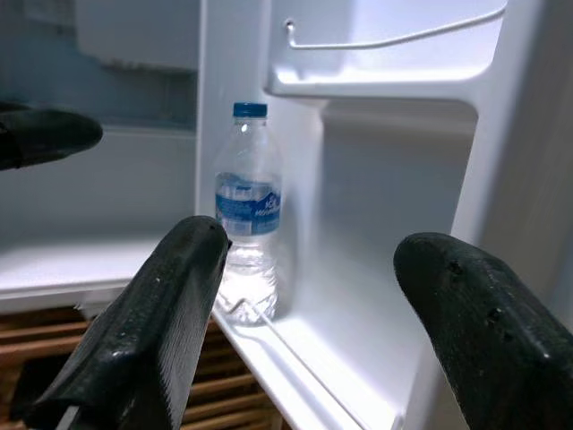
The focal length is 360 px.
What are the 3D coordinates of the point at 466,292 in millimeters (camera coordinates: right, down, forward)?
(35, 16, 71)

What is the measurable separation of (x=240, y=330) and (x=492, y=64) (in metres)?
0.28

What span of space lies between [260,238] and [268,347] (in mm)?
93

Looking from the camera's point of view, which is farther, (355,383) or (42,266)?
(42,266)

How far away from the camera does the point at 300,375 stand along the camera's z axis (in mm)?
280

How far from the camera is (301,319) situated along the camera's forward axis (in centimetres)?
34.2

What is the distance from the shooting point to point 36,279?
42.2cm

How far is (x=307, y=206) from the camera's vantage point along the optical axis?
12.91 inches

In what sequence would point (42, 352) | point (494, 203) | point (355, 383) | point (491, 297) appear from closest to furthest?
1. point (491, 297)
2. point (494, 203)
3. point (355, 383)
4. point (42, 352)

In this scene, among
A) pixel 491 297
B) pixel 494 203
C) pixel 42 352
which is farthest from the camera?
pixel 42 352

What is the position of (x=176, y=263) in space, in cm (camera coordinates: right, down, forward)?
(-2.1, 1.0, 7.0)

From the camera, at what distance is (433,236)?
91 mm

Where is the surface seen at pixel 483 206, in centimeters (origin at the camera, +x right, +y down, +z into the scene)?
(7.2, -0.2, 13.3)

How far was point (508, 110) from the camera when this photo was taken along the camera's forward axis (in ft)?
0.42

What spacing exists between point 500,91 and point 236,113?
0.20 meters

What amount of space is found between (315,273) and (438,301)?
0.815ft

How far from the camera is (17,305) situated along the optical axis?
1.321 feet

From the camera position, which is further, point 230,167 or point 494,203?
point 230,167

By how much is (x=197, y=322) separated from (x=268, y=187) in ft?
0.77

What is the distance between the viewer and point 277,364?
29.4cm

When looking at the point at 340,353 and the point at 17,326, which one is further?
the point at 17,326

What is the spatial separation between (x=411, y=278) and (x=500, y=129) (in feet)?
0.23

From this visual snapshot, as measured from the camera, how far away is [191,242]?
0.258ft
